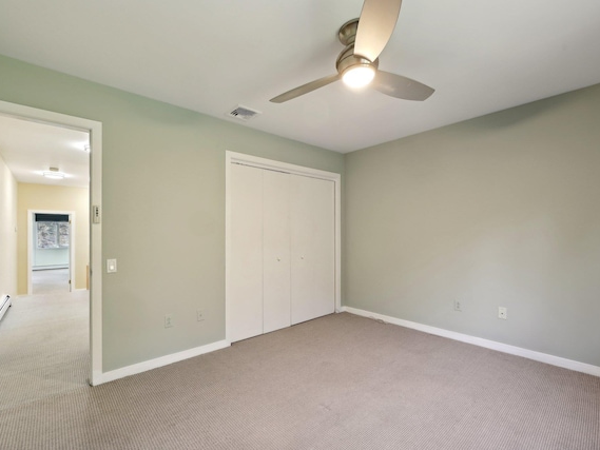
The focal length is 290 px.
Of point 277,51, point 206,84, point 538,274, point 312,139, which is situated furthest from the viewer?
point 312,139

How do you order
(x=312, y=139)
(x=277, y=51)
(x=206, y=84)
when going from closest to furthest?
(x=277, y=51) < (x=206, y=84) < (x=312, y=139)

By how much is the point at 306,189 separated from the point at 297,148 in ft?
1.91

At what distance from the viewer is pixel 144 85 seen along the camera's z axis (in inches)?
94.5

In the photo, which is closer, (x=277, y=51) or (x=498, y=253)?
(x=277, y=51)

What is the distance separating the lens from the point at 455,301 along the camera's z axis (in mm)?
3424

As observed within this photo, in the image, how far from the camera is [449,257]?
3.48 m

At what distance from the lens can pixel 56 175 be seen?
557 cm

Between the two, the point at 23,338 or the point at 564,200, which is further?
the point at 23,338

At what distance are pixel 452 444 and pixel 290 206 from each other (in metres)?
2.87

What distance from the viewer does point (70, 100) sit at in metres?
2.21

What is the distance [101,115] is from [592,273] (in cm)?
443

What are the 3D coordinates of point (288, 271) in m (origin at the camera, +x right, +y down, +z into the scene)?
(-0.16, 0.63, 3.88)

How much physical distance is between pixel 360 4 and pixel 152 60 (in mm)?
1480

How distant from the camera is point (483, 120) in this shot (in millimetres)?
3206

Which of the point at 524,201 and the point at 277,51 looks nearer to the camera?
the point at 277,51

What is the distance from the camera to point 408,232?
3.84 m

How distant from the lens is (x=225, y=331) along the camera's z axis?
312cm

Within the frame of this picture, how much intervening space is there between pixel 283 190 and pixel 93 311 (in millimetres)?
2419

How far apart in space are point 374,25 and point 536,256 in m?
2.79

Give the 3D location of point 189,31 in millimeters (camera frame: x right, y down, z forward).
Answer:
(-690, -1204, 1762)

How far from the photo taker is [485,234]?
322cm

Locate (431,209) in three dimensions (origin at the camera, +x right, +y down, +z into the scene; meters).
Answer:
(1.62, -0.20, 3.63)
